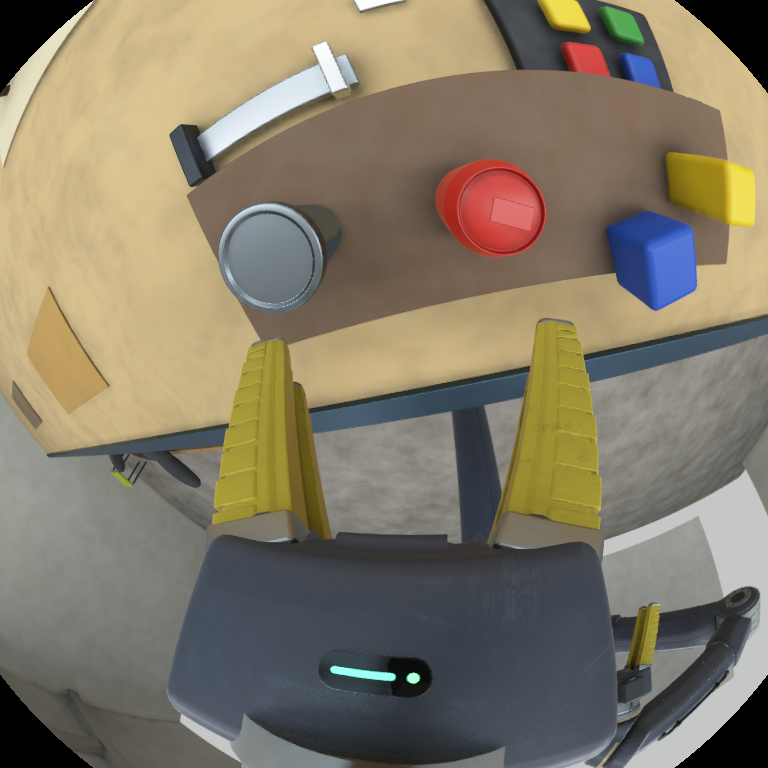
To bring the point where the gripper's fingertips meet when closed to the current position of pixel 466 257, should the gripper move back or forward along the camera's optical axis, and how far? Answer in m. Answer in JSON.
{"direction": "forward", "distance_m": 0.083}

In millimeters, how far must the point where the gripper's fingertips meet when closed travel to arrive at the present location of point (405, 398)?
303

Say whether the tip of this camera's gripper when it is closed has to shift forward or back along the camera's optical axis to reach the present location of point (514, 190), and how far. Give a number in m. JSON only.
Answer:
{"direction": "back", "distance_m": 0.030}

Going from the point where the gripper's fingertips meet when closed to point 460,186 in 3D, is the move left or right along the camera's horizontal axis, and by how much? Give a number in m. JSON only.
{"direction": "right", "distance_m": 0.026}

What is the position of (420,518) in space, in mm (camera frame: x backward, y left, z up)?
(-2632, -359, -1323)

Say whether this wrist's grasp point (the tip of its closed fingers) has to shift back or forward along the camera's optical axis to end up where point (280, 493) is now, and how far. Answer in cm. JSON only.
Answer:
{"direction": "back", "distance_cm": 7.7}

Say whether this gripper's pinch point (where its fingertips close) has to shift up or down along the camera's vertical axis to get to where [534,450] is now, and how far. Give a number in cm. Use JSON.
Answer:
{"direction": "down", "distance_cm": 2.9}

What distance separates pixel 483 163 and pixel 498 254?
52 millimetres

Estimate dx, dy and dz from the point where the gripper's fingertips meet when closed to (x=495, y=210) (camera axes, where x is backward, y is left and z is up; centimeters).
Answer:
(2.2, -4.4, 7.8)

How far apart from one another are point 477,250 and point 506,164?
0.054m

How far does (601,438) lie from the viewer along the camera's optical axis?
173.5cm

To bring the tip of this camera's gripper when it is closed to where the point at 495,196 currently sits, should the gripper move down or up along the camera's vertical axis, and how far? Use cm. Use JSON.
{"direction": "up", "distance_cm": 8.5}

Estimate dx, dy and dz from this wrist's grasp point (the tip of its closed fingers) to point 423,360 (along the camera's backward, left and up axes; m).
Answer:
(-0.271, -0.044, 0.022)

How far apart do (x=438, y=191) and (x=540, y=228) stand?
0.081 meters

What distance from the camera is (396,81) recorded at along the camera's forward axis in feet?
0.614

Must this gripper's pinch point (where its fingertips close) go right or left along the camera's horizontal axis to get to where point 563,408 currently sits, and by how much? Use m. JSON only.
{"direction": "right", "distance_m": 0.040}

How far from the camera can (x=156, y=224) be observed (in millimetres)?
295

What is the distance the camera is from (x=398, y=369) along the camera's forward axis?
1.414ft

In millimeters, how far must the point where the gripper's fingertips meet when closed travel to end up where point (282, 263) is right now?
95

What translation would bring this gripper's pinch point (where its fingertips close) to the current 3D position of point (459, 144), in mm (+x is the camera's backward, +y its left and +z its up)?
(-21, -45, 175)
